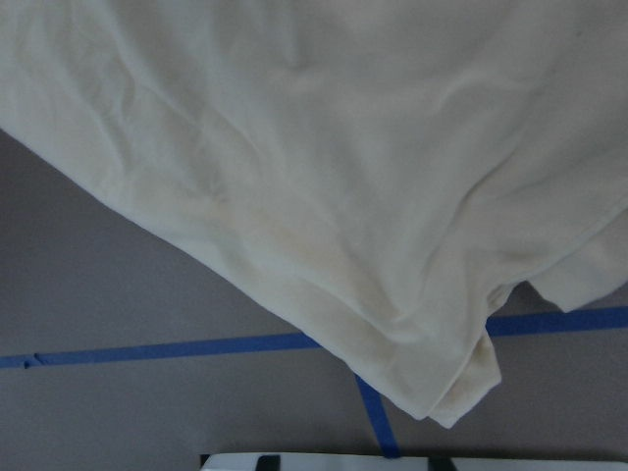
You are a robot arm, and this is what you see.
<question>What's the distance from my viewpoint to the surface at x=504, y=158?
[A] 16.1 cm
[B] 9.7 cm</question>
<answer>A</answer>
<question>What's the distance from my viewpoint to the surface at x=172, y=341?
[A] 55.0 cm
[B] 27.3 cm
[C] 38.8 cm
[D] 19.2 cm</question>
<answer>B</answer>
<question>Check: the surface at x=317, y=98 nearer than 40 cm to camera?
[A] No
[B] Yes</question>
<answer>B</answer>
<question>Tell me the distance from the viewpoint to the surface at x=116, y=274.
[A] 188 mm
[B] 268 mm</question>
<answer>B</answer>
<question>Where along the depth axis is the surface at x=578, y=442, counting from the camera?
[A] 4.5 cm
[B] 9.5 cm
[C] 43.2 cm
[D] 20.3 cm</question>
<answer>D</answer>
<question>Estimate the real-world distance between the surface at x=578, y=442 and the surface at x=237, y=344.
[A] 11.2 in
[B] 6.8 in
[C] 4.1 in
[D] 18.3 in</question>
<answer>B</answer>
